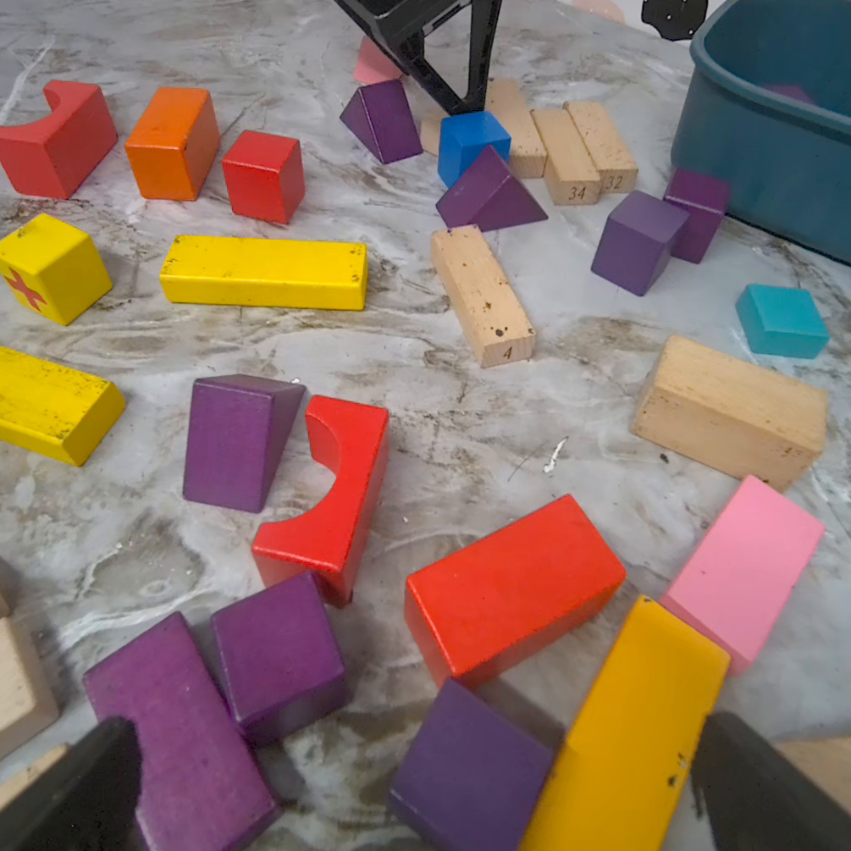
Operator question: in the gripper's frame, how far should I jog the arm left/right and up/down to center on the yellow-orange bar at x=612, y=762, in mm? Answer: right by 49 mm, then down by 52 mm
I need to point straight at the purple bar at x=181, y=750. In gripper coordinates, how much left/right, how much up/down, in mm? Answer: left by 62 mm, then down by 48 mm
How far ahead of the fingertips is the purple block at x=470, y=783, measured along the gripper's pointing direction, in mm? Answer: approx. 20 mm
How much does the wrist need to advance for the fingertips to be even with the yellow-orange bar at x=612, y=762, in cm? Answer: approx. 3.3 cm
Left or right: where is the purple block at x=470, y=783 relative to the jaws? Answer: right
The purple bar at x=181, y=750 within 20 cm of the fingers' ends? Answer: yes
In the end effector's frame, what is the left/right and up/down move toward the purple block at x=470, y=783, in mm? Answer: right by 10 mm, then down by 41 mm
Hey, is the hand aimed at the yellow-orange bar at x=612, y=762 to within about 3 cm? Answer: no
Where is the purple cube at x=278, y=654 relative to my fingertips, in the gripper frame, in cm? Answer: left by 3.8 cm, then down by 2.8 cm, then forward by 4.4 cm
